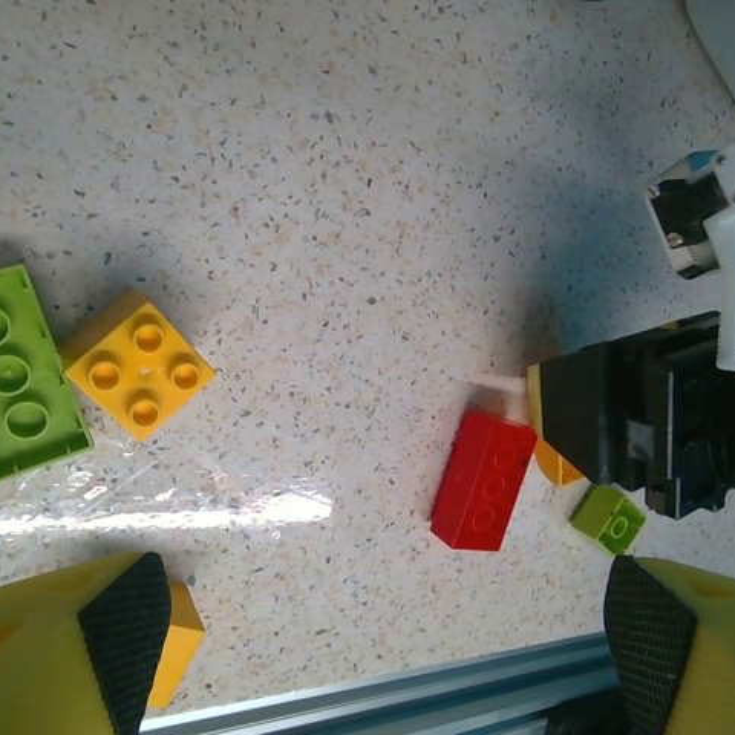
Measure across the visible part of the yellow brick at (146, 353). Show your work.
True size: about 3.0 cm
Edges: (96, 400), (174, 328)
Size in pixels = sqrt((174 - 96)^2 + (400 - 328)^2) = 106 px
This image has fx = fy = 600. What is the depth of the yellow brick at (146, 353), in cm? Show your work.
Depth = focal length * true size / size in pixels = 600 * 3.0 / 106 = 17.0 cm
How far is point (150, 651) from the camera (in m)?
0.088
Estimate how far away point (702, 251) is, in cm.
20.5
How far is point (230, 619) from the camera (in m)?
0.256
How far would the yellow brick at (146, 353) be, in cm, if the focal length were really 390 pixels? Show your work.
Depth = focal length * true size / size in pixels = 390 * 3.0 / 106 = 11.0 cm
